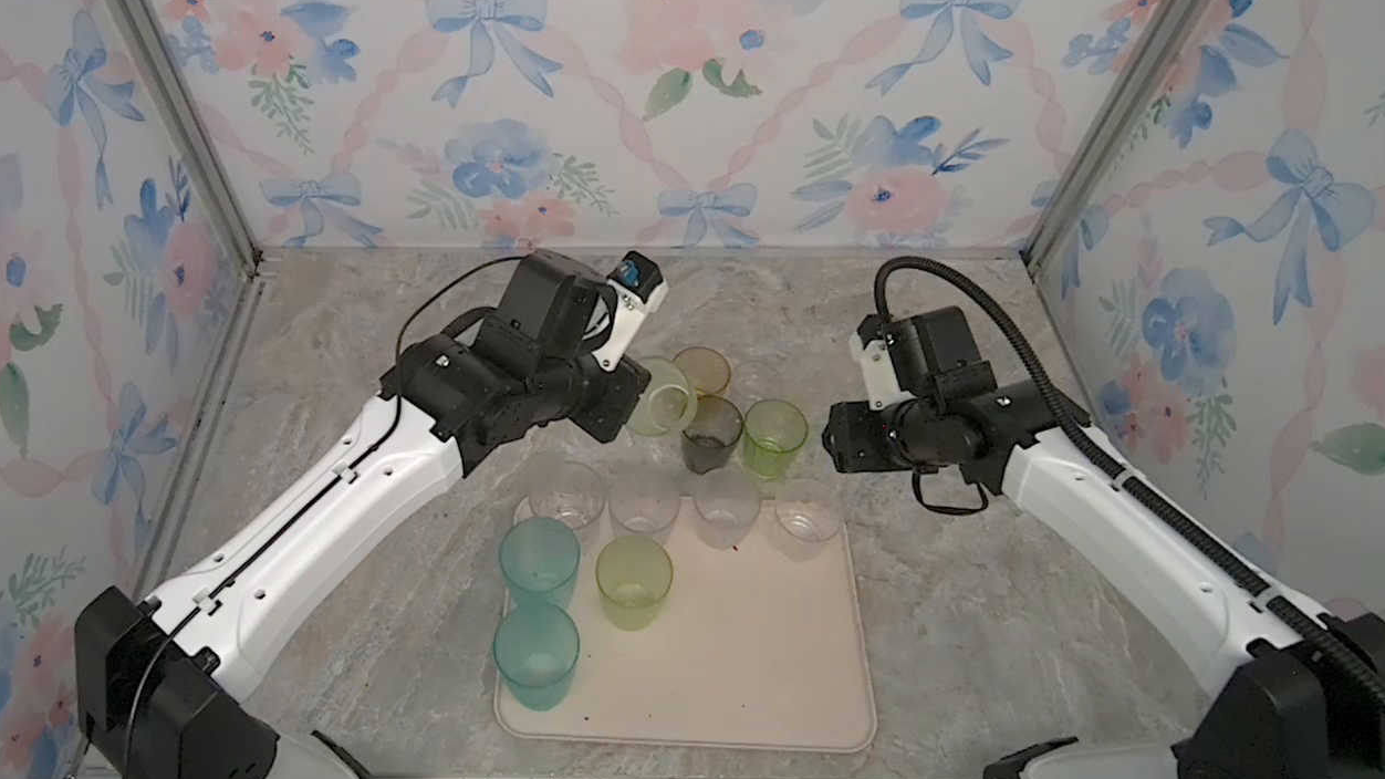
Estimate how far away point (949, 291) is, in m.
1.212
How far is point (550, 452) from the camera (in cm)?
103.2
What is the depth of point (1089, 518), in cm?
52.8
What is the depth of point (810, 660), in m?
0.864
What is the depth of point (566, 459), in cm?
102.6
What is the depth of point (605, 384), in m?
0.673
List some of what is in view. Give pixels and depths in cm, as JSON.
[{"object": "tall frosted clear cup", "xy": [645, 498], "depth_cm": 93.6}, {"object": "short frosted clear cup", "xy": [726, 502], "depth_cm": 94.9}, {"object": "small clear glass", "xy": [805, 513], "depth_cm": 94.7}, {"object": "bright green glass", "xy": [767, 437], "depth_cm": 102.9}]
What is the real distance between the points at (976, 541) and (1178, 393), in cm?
30.8
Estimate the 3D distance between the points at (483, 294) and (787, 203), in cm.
46.9
